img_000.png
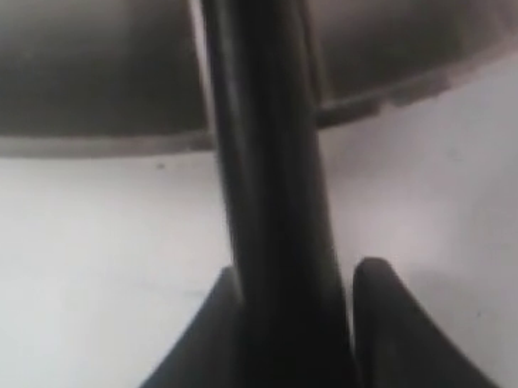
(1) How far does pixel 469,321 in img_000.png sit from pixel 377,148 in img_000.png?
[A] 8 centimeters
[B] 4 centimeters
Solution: B
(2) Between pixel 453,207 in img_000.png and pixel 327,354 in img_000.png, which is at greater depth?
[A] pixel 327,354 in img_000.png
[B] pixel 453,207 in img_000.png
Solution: B
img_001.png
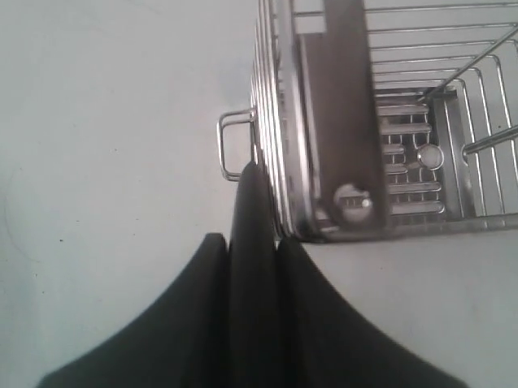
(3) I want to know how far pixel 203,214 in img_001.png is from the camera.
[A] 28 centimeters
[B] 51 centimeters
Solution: A
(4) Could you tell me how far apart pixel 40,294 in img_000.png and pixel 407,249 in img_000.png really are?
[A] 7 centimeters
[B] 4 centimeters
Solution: A
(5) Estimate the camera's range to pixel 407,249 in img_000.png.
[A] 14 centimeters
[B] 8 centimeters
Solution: A
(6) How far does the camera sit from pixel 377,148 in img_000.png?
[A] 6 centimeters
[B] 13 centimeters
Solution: B
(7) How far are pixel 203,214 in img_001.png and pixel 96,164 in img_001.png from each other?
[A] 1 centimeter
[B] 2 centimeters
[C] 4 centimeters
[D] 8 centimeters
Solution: D
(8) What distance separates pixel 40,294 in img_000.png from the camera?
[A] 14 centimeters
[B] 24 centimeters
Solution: A
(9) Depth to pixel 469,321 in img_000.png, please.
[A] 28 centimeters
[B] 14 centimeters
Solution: B
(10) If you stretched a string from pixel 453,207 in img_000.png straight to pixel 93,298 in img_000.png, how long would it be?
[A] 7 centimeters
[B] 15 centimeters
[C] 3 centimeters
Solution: A
